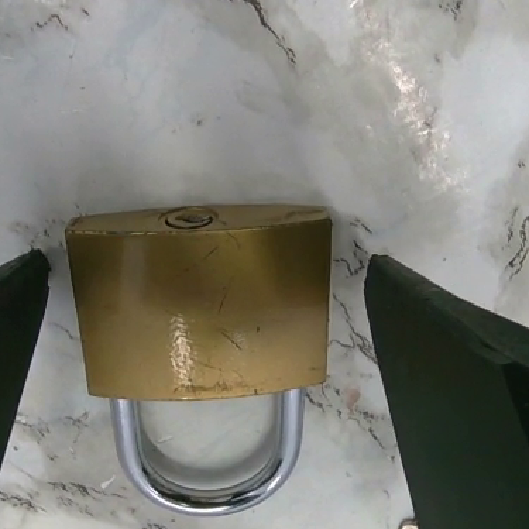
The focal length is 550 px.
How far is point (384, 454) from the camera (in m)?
0.090
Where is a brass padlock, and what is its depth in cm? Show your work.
Pixel: (202, 301)
Endpoints: (85, 363), (325, 357)
Span in the image = sqrt((325 - 85)**2 + (363 - 357)**2) = 240 px
Actual span ~ 6.2 cm
Distance = focal length * actual span / span in the image = 550 * 6.2 / 240 = 14.2 cm
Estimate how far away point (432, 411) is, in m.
0.068
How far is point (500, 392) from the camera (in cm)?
6.1
